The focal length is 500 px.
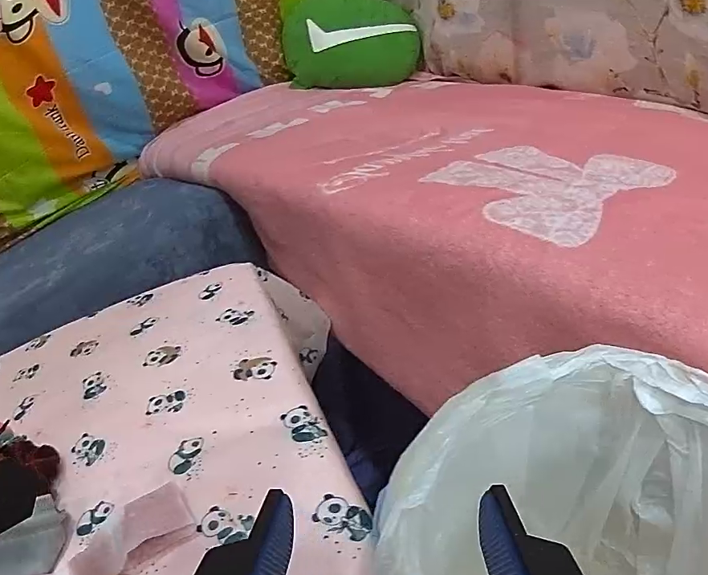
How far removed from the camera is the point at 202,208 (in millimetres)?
822

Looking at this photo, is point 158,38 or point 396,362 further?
point 158,38

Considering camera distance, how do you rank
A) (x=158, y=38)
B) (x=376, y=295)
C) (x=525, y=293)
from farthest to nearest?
1. (x=158, y=38)
2. (x=376, y=295)
3. (x=525, y=293)

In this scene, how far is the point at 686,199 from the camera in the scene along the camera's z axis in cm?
44.1

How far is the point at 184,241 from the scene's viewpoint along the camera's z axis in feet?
2.613

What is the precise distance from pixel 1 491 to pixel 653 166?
2.151 ft

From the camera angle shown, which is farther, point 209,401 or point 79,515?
point 209,401

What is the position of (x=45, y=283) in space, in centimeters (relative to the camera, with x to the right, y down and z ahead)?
(-49.5, -2.9, 69.4)

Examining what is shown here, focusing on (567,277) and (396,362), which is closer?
(567,277)

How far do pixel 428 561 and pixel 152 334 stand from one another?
352 mm

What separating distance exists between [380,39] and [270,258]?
2.365 feet

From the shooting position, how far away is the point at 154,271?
770mm

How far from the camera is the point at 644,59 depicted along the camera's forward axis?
77.3 cm

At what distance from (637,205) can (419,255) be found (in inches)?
9.00

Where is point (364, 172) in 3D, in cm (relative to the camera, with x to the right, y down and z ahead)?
(1.2, -14.0, 59.4)

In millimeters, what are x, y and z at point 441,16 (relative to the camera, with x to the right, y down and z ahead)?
(196, -667, 1069)

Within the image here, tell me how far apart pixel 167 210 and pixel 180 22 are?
1.724ft

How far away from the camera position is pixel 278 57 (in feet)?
4.046

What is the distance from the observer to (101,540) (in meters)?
0.249

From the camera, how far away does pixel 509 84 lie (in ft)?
3.356

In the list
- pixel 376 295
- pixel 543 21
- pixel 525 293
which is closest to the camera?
pixel 525 293

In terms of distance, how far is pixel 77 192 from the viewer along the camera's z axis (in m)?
1.003

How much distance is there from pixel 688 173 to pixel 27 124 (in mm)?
1144
